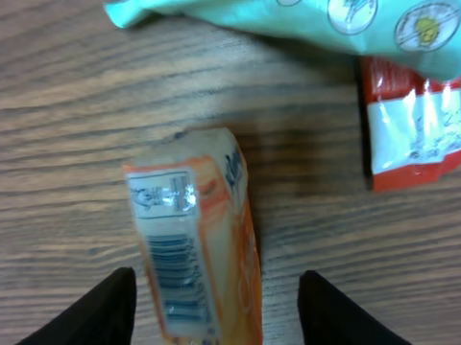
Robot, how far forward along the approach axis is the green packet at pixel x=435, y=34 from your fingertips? 0.3 inches
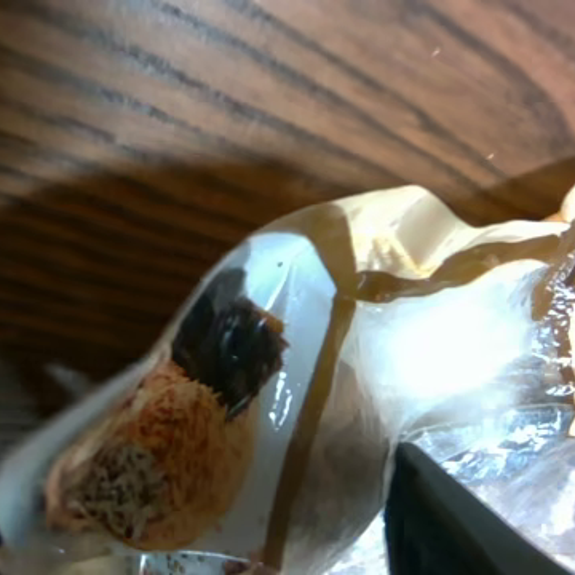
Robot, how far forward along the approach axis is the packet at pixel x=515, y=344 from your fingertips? 0.8 inches
